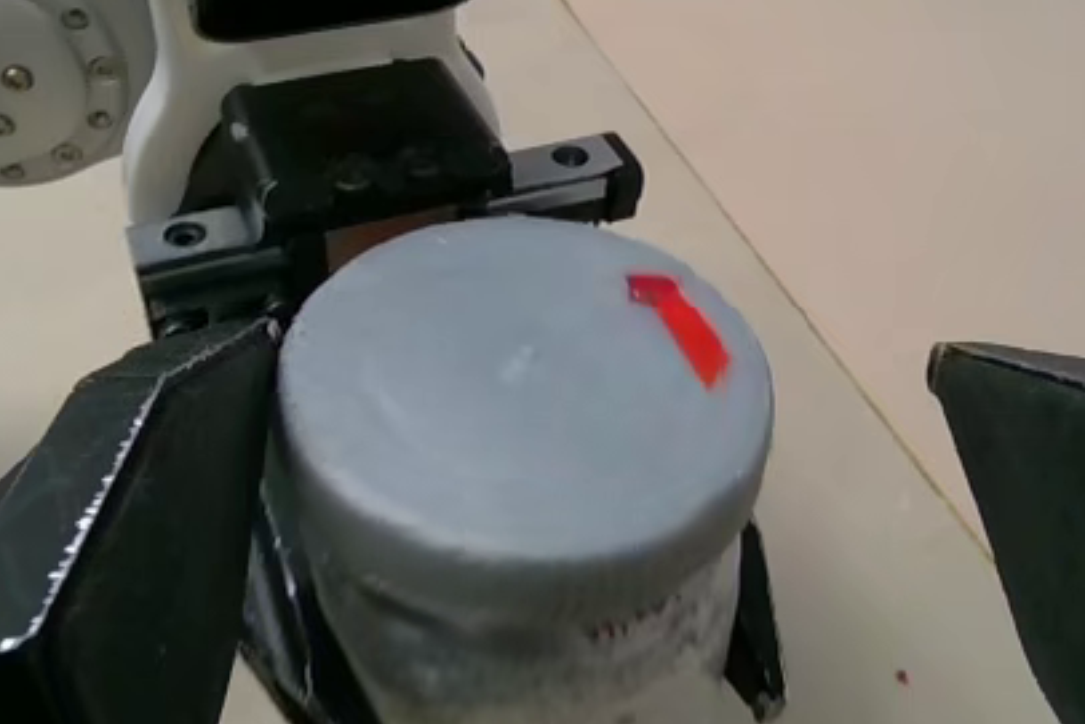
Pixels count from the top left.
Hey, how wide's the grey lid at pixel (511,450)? 4.4cm
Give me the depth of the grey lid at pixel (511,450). 9.1cm
